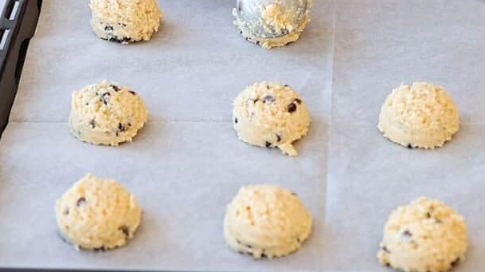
How far does point 112,233 lie from the point of view of this shot? In centimetres, please.
Answer: 83.0 cm
From this vantage point, how far off is the cookie dough ball at pixel 266,222? In centimetres, please.
Answer: 81.8 cm
Measure the straight-line distance from the cookie dough ball at pixel 266,222 to point 435,239. In centimetres, please.
Answer: 9.5 cm
depth from camera for point 435,239
In centimetres, please.
Answer: 81.2 cm
